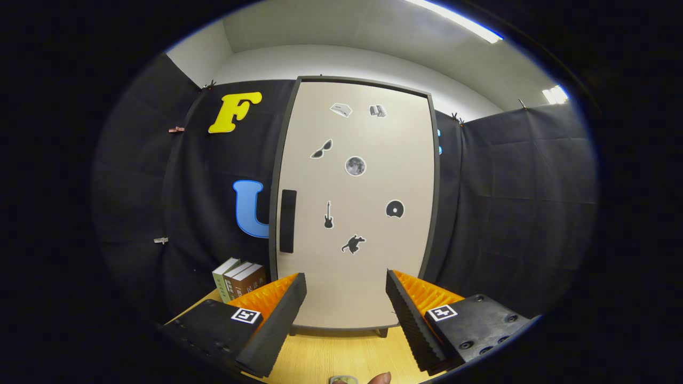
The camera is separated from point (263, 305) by 8.0 cm.
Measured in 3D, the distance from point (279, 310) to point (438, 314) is 8.9 cm.
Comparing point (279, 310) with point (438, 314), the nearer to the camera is point (438, 314).
